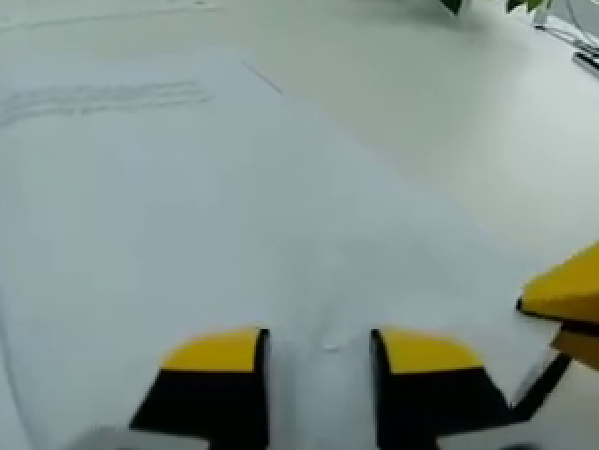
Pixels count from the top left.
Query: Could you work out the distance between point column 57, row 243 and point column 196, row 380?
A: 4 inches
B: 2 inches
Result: A
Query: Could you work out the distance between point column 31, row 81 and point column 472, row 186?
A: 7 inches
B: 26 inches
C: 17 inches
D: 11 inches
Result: D
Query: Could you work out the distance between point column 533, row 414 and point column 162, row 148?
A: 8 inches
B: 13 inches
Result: A
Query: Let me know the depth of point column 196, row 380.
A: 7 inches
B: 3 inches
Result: B
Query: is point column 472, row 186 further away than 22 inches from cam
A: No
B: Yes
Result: A
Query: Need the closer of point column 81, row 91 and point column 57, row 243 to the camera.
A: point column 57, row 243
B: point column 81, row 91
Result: A
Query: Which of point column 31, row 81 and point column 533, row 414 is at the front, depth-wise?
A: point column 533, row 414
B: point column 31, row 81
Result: A
